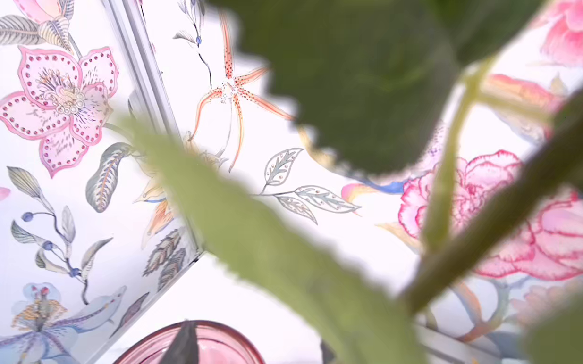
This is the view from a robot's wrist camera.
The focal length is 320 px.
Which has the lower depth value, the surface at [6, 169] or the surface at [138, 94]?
The surface at [6, 169], it seems.
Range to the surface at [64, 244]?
The surface at [64, 244] sits about 420 millimeters away.
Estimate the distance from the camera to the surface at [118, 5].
Its depth is about 411 millimeters.
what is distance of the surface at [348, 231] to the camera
About 413 millimeters.
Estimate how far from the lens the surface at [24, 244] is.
Roughly 380 millimeters.
